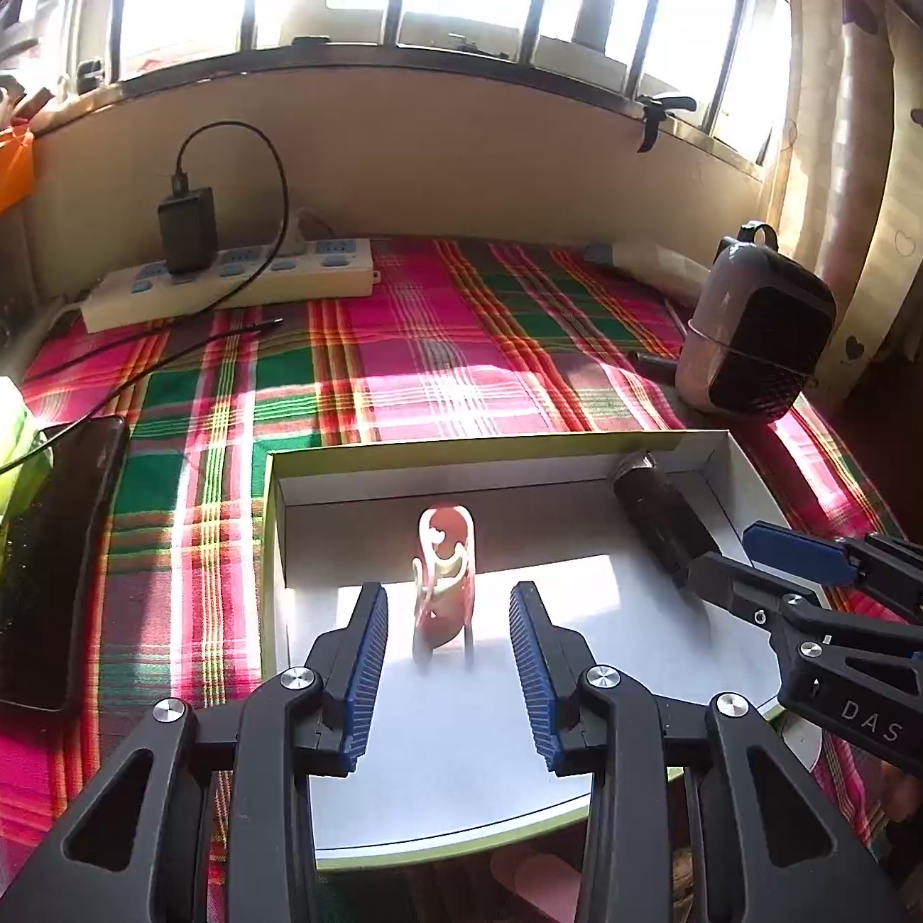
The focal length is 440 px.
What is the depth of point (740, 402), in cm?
26.2
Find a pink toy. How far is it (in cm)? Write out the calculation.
Position in the image: (446, 565)
Edge pixels: (444, 505), (444, 644)
Size in the image = 644 - 505 = 139 px
Actual size ≈ 5.5 cm
Depth = focal length × actual size / size in the image = 440 × 5.5 / 139 = 17.4 cm
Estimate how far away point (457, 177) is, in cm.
38.2
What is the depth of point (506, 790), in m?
0.125
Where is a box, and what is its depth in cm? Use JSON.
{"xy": [449, 777], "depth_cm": 12.6}
